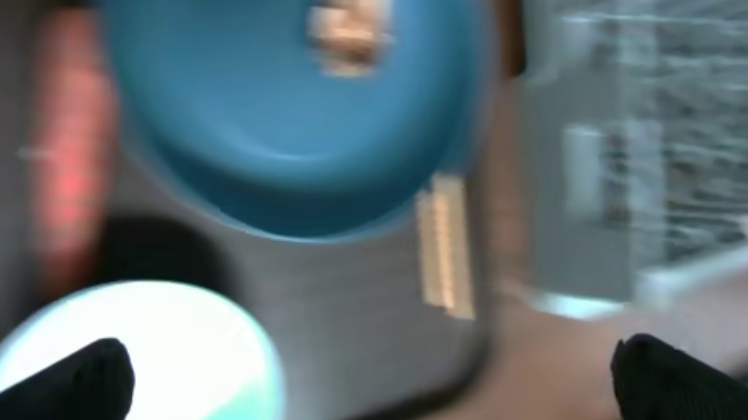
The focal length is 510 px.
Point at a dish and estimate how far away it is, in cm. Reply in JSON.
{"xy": [285, 90], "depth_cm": 29.4}
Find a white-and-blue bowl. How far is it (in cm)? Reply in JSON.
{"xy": [196, 368], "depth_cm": 27.0}
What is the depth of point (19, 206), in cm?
24.2
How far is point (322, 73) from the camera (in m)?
0.30
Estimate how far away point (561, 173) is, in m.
0.34
